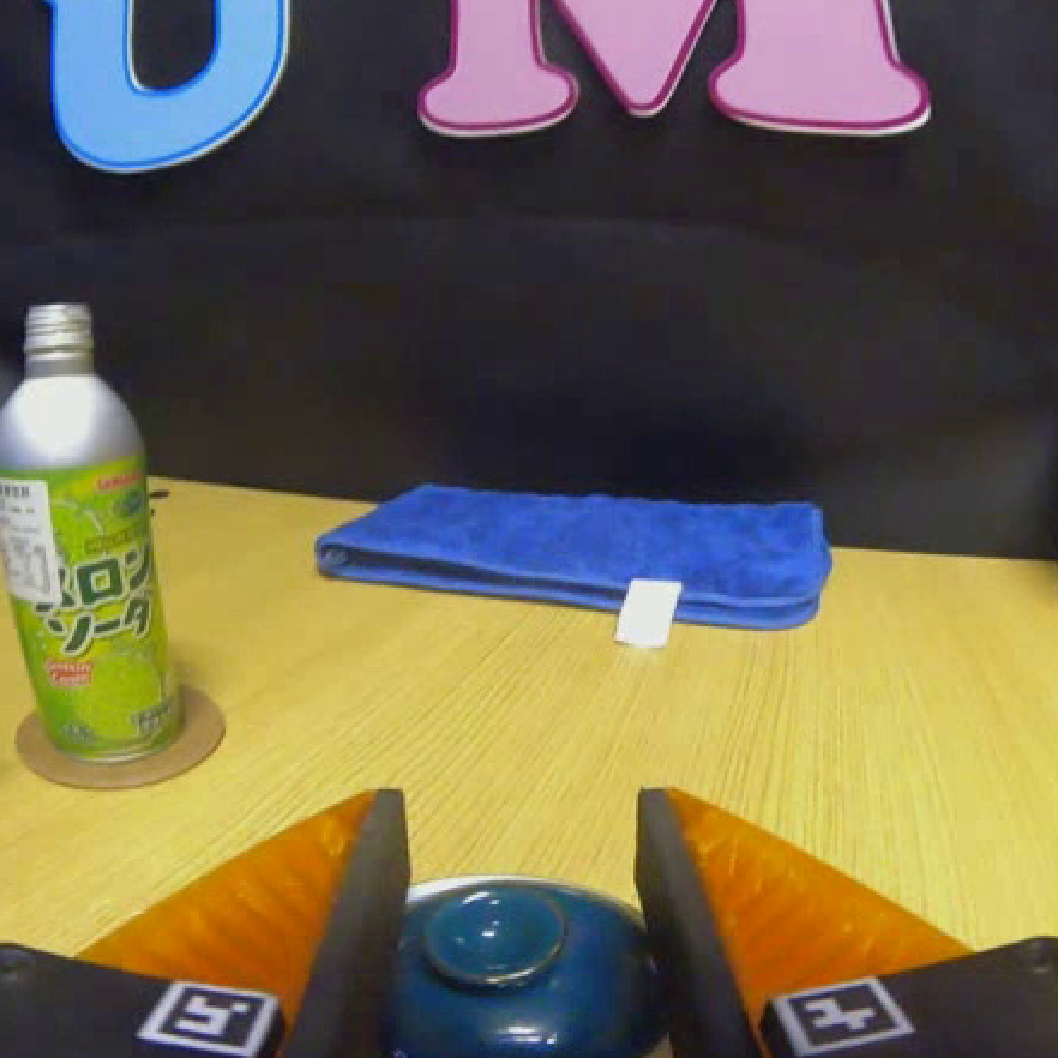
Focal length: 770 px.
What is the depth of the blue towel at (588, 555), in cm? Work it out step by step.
Physical size ≈ 38.1 cm
Endpoints: (317, 543), (828, 567)
Size in pixels = √((828 - 317)² + (567 - 543)²) = 512 px
Distance = focal length × physical size / size in pixels = 770 × 38.1 / 512 = 57.3 cm
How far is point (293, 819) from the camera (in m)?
0.259
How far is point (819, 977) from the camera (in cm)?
7.3
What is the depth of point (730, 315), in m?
0.581
